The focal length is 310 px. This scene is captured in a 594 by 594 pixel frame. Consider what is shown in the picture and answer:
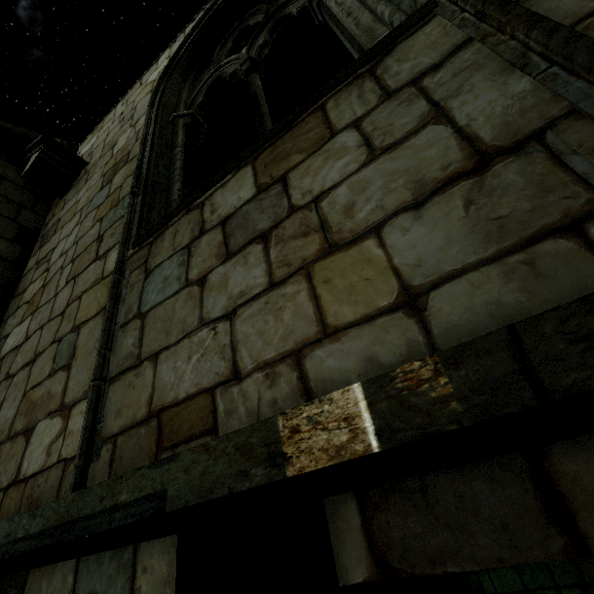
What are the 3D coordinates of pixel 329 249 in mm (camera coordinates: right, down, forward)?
(141, -202, 1336)

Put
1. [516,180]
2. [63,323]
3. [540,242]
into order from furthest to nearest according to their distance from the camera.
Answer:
[63,323] → [516,180] → [540,242]

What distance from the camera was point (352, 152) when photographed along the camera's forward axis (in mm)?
1517

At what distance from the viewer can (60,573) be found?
1431 millimetres

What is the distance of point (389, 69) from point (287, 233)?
3.32 feet

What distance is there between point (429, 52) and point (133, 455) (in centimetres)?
240

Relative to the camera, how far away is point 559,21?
1.16 metres

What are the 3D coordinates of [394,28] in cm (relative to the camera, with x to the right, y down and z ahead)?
(53, -144, 170)

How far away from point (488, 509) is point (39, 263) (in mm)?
5168

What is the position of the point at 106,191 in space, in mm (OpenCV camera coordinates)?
(-2242, -1245, 3705)

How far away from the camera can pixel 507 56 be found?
122 centimetres

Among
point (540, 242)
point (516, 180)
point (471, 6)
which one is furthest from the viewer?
point (471, 6)

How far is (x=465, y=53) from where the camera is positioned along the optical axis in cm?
136

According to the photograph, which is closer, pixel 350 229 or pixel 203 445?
pixel 203 445

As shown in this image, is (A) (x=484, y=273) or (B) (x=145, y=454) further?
(B) (x=145, y=454)

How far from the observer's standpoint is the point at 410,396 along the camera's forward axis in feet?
2.64

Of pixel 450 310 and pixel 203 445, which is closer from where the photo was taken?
pixel 450 310

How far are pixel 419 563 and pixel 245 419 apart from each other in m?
0.70

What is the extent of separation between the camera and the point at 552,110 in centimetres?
104

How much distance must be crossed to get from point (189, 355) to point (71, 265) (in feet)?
8.43

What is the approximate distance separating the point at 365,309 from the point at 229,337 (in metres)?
0.68

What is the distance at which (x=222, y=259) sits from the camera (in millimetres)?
1781

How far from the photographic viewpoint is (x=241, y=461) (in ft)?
3.31
